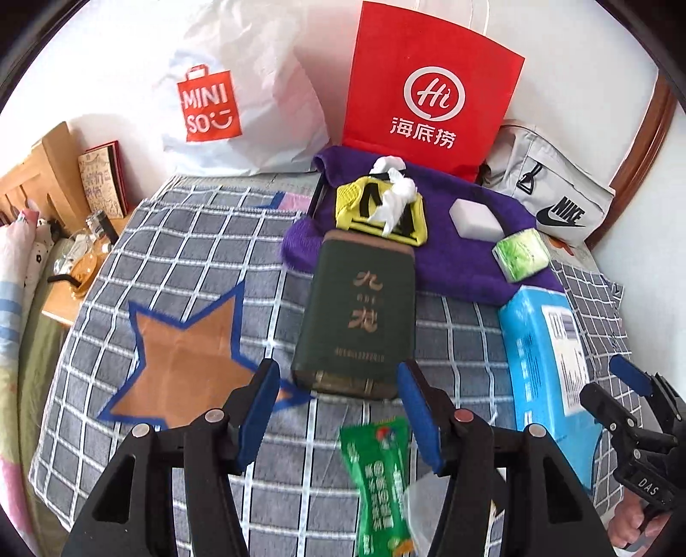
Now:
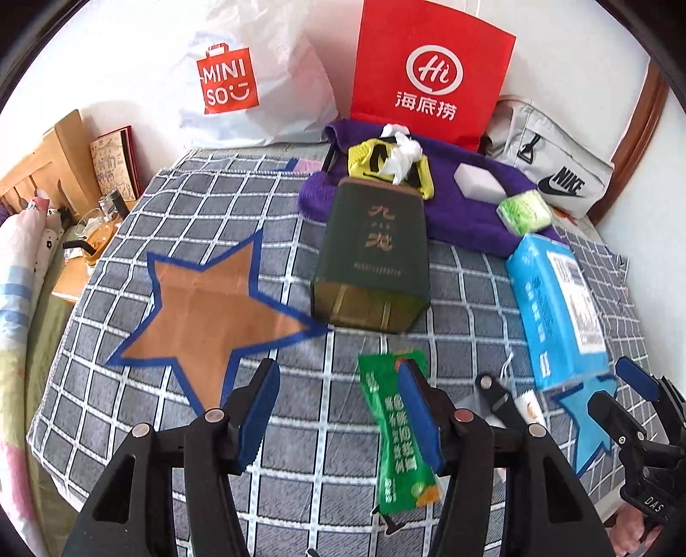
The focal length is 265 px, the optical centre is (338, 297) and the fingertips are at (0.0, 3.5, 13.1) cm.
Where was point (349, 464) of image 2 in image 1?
[331, 522]
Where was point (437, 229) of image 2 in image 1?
[428, 284]
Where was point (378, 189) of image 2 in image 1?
[366, 246]
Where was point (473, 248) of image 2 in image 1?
[466, 298]
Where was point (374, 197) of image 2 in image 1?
[362, 255]
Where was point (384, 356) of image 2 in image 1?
[366, 427]
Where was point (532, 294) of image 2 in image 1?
[522, 351]
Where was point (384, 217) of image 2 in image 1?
[371, 287]
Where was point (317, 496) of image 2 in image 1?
[301, 548]
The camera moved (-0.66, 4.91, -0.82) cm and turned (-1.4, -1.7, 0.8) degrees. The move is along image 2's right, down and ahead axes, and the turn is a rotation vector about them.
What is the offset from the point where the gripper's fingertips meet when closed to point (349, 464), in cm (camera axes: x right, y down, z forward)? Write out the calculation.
Same point in image 1: (331, 522)
Lens distortion: too large to triangulate
Depth by eye ≈ 15.6 cm
Right of the camera ≈ 0.7 cm
Down from the camera ≈ 11.5 cm
From the fingertips = (right, down, depth) − fingertips = (0.7, 11.5, 15.6) − (0.0, 3.5, 13.1) = (0.7, 8.0, 2.5) cm
Is that point where the fingertips would close? no
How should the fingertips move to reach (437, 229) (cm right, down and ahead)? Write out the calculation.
Same point in image 1: (428, 284)
Lens distortion: too large to triangulate
Depth by eye ≈ 25.7 cm
Right of the camera ≈ 10.3 cm
Down from the camera ≈ -7.2 cm
From the fingertips = (right, down, depth) − fingertips = (10.3, -7.2, 25.7) − (0.0, 3.5, 13.1) = (10.3, -10.7, 12.6) cm
Is that point where the fingertips would close? no
